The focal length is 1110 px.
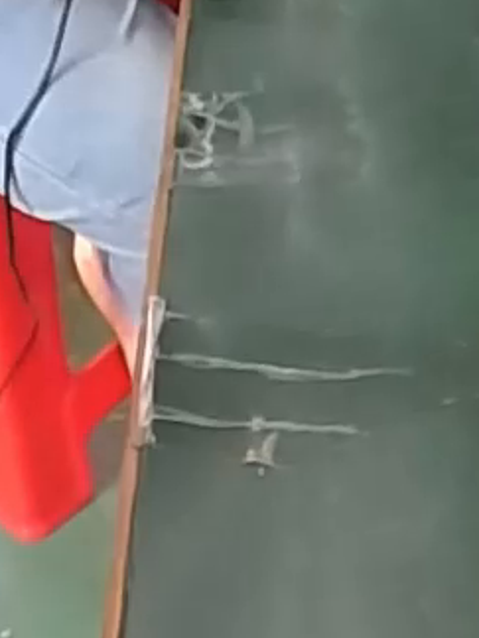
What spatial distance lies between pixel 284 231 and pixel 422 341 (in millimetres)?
57

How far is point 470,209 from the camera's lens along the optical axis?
1.159 ft

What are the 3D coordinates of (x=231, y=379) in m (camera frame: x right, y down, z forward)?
(-0.002, 0.016, 0.308)

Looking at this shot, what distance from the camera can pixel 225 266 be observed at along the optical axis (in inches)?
13.03

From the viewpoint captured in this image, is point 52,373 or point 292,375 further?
point 52,373

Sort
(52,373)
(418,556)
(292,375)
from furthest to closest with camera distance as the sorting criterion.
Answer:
(52,373), (292,375), (418,556)

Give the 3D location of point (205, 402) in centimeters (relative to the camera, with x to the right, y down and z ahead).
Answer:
(-0.9, 2.2, 30.2)

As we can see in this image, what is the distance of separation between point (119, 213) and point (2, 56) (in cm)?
11.1

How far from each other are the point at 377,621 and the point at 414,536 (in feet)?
0.078

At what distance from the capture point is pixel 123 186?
2.047 ft

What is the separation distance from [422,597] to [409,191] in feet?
0.456

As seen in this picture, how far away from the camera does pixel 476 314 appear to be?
0.325 m

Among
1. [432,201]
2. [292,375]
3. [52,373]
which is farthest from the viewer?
[52,373]

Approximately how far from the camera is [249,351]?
1.030 ft

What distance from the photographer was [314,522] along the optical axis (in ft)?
0.920

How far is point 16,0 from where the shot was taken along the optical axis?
2.113 ft

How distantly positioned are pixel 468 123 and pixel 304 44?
0.070 metres

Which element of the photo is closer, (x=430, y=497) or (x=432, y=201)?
(x=430, y=497)

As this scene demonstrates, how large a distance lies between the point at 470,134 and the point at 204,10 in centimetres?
11.7

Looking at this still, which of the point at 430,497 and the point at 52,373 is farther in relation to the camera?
the point at 52,373

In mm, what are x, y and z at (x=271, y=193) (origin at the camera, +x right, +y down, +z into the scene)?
(10, -40, 354)

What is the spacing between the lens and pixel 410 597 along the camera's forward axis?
0.269m

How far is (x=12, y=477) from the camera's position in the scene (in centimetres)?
110.5
